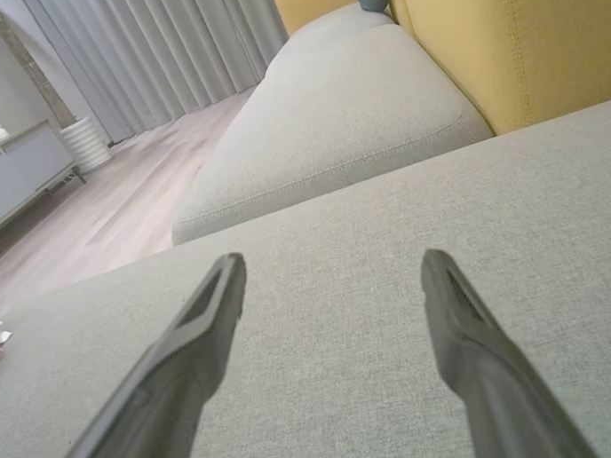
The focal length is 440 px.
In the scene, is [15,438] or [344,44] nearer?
[15,438]

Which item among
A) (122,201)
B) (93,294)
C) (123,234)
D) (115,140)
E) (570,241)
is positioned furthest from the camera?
(115,140)

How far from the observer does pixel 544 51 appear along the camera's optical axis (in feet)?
1.677

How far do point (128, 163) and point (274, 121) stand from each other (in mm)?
2645

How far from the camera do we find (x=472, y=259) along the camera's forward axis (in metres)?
0.296

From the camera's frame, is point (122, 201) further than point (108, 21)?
No

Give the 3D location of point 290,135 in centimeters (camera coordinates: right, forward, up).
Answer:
(-2.6, 78.7, 16.8)

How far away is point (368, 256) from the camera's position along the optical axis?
34.8cm

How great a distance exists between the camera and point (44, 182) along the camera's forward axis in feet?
9.522

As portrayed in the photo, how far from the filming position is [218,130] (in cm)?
293.6

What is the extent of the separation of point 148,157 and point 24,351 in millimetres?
2807

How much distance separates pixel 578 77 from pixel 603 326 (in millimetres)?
419

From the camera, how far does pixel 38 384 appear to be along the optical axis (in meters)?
0.406

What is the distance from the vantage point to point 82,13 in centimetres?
372.2

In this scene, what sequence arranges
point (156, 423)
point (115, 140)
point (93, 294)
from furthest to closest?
1. point (115, 140)
2. point (93, 294)
3. point (156, 423)

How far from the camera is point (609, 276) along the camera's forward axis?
0.242 meters

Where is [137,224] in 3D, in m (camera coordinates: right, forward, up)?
(-0.740, 1.961, 0.022)

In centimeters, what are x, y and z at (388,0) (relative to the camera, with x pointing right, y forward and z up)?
(34.2, 178.1, 94.4)

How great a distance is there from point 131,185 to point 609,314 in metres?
2.683

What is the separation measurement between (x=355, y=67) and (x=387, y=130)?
436 millimetres

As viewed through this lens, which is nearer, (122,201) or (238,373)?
(238,373)

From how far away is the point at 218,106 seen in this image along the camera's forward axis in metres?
3.772

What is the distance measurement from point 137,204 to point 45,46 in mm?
2541
